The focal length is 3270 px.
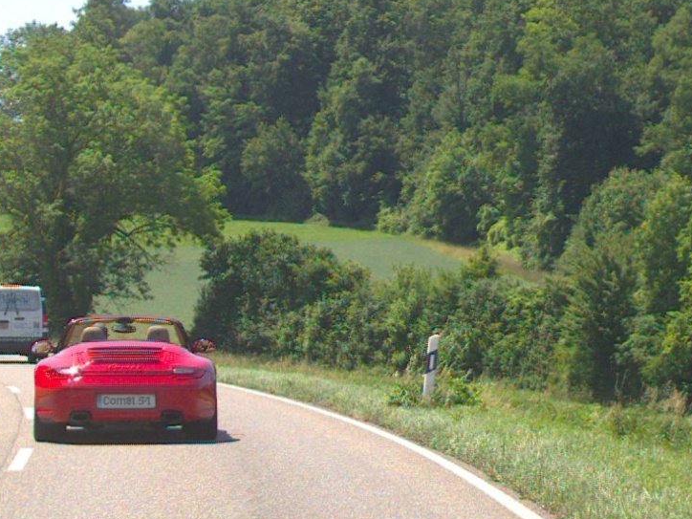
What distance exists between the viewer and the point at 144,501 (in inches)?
914

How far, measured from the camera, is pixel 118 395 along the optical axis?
3153cm

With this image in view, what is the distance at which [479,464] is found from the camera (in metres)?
28.0

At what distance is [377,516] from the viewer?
2178cm

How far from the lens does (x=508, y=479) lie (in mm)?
25815

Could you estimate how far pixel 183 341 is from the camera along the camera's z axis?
3208cm

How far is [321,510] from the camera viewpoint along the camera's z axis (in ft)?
72.7

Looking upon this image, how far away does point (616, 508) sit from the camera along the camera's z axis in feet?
69.4

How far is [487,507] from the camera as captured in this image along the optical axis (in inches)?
895
